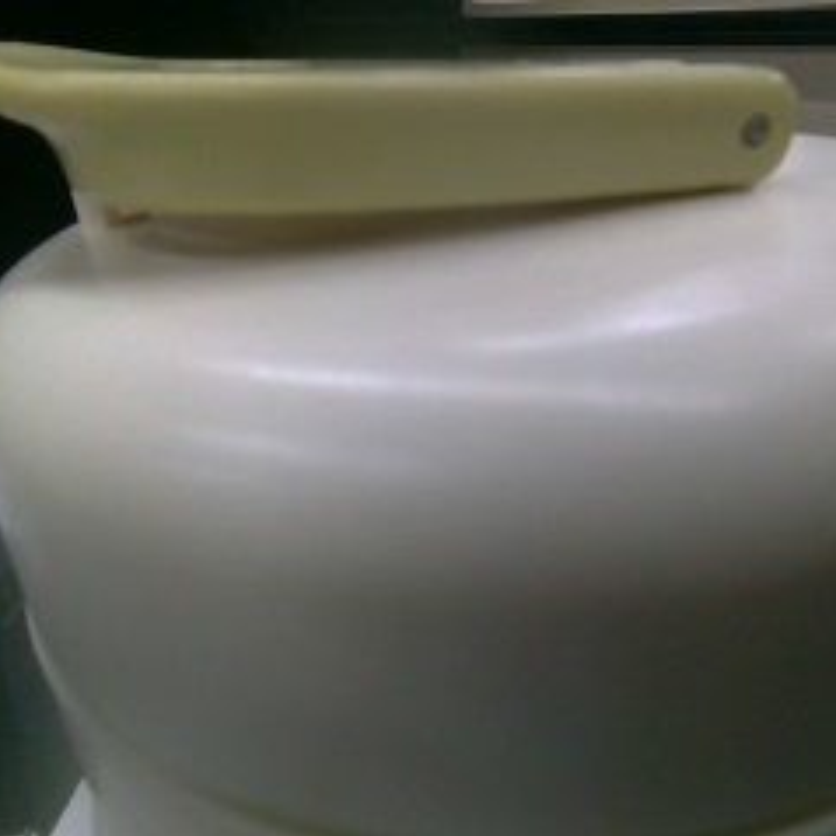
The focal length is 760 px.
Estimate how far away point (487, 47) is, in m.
1.281
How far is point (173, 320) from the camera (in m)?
0.057
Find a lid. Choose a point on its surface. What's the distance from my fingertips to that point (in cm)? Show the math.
Where the fingertips would meet: at (489, 463), depth ≈ 11.2 cm
Lid: at (204, 138), depth ≈ 5.8 cm
Ahead = object depth - fingertip depth = 5.8 - 11.2 = -5.4 cm
Right of the fingertips ≈ -2.6 cm
Down from the fingertips ≈ -2.8 cm
Distance = √(ahead² + right² + down²) = √((-5.4)² + (-2.6)² + (-2.8)²) = 6.6 cm
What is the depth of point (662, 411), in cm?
4.7
